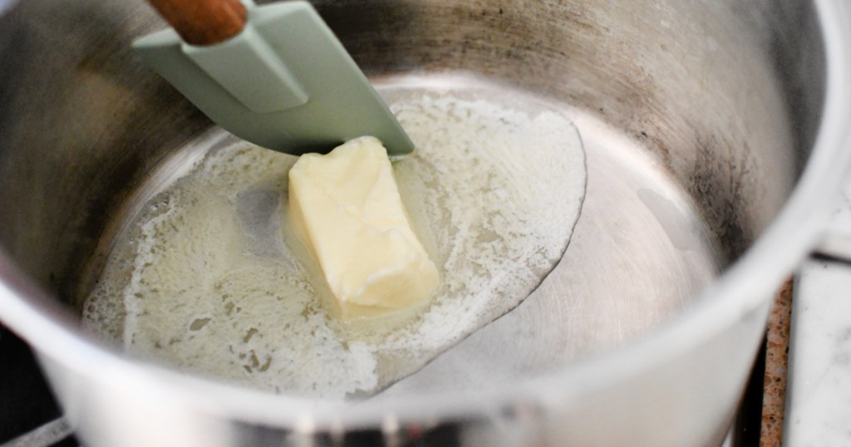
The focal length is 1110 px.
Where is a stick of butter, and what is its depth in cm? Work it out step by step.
Pixel: (360, 229)
Edge pixels: (322, 156), (399, 309)
Apparent size = √((399 - 322)² + (309 - 156)²) = 171 px
Physical size ≈ 5.3 cm
Distance from the camera = focal length · physical size / apparent size = 1110 · 5.3 / 171 = 34.4 cm
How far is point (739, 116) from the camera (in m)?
0.352
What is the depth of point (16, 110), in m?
0.341
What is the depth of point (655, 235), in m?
0.376
